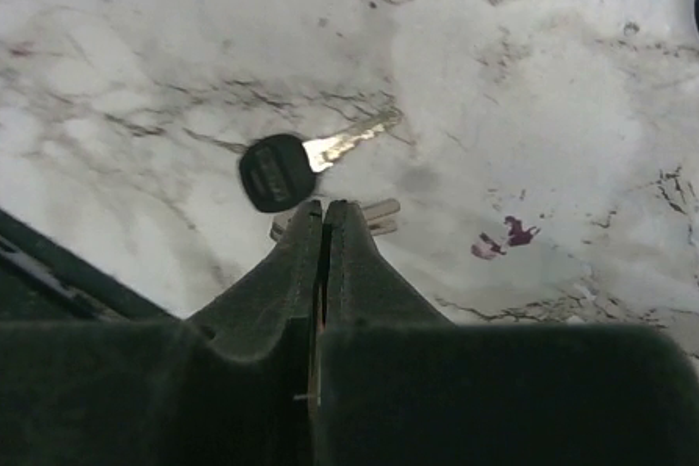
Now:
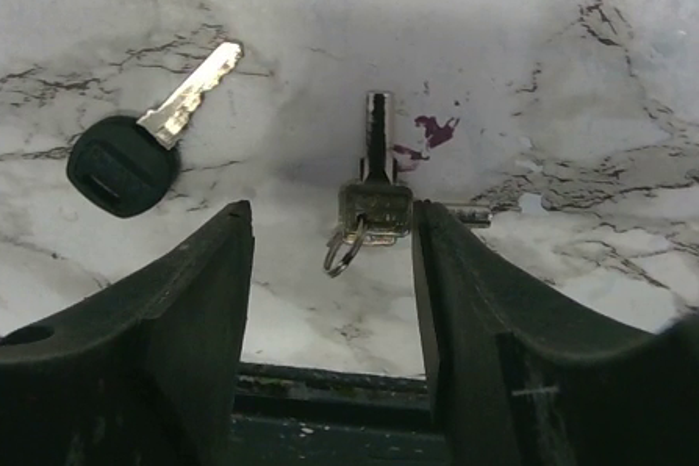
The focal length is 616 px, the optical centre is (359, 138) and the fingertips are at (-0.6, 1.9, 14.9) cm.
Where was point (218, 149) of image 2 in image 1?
[349, 186]
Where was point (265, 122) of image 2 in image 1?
[393, 178]
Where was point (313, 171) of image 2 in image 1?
[412, 231]
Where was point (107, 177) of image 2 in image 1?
[263, 176]
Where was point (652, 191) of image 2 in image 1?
[686, 357]
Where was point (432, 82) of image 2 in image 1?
[528, 191]
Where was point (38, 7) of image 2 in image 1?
[278, 43]
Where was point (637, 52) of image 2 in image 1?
out of view
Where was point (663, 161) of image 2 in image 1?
out of view
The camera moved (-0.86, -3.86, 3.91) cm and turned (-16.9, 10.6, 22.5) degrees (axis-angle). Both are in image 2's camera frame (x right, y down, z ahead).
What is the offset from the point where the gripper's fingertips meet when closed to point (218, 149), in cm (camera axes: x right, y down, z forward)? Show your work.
Match in image 1: (349, 186)
Lens distortion: small
Without the rotation = (349, 186) rotated by (16.9, -10.6, -22.5) degrees = (218, 29)
Parallax in y = 29 - 149 = -120 px
Pixels from centre = 29 - 138 = -109 px
Depth = (focal length * move down - pixels from centre * move ahead) / parallax = (616 * (-3.86) - (-109) * 3.91) / (-120) = (-2377.76 - (-426.19)) / (-120) = -1951.57 / (-120) = 16.3 cm
Right of the camera = (x - centre x) * depth / focal length = (218 - 359) * 16.3 / 616 = -3.7 cm
Down from the camera = (y - centre y) * depth / focal length = (149 - 138) * 16.3 / 616 = 0.3 cm
Offset = (right, down, depth) - fingertips = (-3.7, 0.3, 16.3) - (-0.6, 1.9, 14.9) = (-3.1, -1.6, 1.4) cm
Would closing now pinch that exact spot? no
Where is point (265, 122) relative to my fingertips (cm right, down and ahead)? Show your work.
Match in image 1: (393, 178)
Lens distortion: small
Without the rotation = (393, 178) rotated by (16.9, -10.6, -22.5) degrees = (257, 4)
Parallax in y = 4 - 122 = -118 px
Pixels from centre = 4 - 138 = -134 px
Depth = (focal length * move down - pixels from centre * move ahead) / parallax = (616 * (-3.86) - (-134) * 3.91) / (-118) = (-2377.76 - (-523.94)) / (-118) = -1853.82 / (-118) = 15.7 cm
Right of the camera = (x - centre x) * depth / focal length = (265 - 359) * 15.7 / 616 = -2.4 cm
Down from the camera = (y - centre y) * depth / focal length = (122 - 138) * 15.7 / 616 = -0.4 cm
Offset = (right, down, depth) - fingertips = (-2.4, -0.4, 15.7) - (-0.6, 1.9, 14.9) = (-1.8, -2.3, 0.8) cm
Would closing now pinch that exact spot? no
